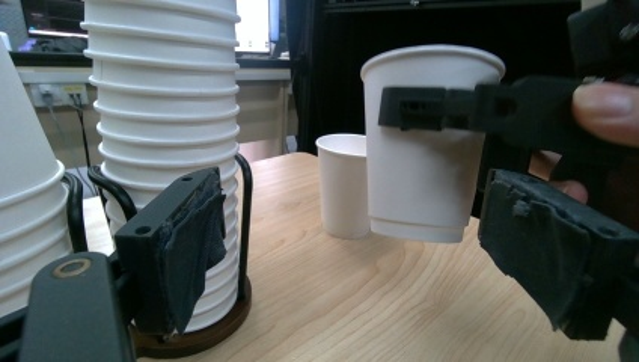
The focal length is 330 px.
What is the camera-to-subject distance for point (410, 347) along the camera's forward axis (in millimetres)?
252

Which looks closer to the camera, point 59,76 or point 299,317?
point 299,317

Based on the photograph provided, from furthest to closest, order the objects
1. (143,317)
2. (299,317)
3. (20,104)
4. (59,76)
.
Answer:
1. (59,76)
2. (299,317)
3. (20,104)
4. (143,317)

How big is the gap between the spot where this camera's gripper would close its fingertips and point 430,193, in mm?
95

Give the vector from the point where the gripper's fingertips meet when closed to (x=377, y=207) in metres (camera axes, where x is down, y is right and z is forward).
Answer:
(0.011, 0.027, 0.096)

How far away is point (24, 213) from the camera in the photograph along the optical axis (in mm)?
150

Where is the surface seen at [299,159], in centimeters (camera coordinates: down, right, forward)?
(-4.3, -3.8, 66.4)

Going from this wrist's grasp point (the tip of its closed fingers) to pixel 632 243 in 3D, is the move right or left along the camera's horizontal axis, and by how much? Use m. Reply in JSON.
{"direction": "right", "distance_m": 0.049}

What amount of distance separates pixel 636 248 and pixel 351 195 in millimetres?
305

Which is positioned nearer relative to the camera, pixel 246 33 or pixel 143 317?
pixel 143 317

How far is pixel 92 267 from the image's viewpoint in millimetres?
62

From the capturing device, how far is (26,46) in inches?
52.32

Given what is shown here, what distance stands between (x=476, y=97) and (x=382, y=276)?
0.23 metres

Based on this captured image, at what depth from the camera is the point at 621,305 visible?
0.209ft

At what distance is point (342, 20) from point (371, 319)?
1.35m

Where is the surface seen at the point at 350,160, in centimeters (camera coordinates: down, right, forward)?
(-2.0, 3.4, 34.5)

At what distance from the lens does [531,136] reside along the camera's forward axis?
14.1 centimetres

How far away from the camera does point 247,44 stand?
2.01m

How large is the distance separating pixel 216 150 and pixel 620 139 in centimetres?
19.9

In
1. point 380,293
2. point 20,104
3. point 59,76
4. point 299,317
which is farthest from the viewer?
point 59,76

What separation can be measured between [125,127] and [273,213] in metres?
0.27

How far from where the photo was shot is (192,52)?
17.7cm

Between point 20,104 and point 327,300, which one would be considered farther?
point 327,300

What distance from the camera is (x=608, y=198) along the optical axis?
160 mm

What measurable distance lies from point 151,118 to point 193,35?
50 millimetres

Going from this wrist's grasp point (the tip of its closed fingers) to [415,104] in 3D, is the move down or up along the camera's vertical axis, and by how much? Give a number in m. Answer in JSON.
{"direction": "up", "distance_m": 0.048}

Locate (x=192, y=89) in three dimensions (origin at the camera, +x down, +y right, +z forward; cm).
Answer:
(-5.1, -7.0, 18.2)
